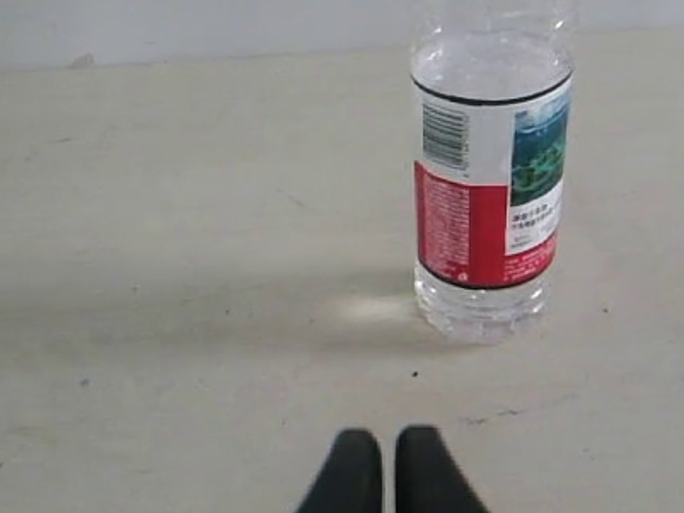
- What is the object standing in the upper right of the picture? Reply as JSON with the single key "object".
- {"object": "plastic water bottle"}
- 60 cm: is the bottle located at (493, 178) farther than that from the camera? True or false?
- False.
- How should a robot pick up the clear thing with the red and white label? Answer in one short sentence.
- Grip it gently around its sides and keep it upright, since thin plastic can crush easily.
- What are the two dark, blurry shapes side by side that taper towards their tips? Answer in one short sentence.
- They are the two fingers of the gripper.
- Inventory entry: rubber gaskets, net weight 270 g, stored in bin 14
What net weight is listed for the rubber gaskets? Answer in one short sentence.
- The listed net weight is 270 g.
